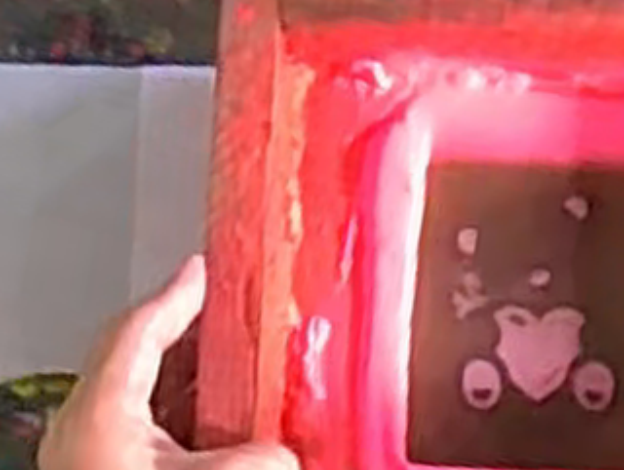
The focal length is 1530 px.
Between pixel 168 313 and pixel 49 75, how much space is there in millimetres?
145

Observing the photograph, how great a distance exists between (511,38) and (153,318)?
0.163 m

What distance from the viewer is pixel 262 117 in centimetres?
54.6

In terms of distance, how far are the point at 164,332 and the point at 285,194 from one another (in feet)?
0.271

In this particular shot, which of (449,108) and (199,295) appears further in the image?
(449,108)

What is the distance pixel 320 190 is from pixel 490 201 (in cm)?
6.4

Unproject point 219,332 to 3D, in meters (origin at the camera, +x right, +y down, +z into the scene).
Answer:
(-0.032, 0.034, 0.532)

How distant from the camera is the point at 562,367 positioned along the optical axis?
1.851 ft

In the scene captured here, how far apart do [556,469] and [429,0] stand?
0.575 feet

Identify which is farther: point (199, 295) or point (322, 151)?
point (322, 151)

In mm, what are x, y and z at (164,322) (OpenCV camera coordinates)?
(-49, 29, 514)

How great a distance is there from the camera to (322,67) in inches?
23.10

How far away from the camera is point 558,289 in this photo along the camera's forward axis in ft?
1.869

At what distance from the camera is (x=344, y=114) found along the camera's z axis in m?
0.585

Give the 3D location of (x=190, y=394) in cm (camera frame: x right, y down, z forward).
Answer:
(-4.2, 5.5, 53.2)

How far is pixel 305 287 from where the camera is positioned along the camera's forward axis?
0.573m

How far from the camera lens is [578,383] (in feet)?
1.845

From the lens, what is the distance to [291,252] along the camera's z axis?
1.883ft

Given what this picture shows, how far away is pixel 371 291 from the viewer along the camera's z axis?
22.51 inches

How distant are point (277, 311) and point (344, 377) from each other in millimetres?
35
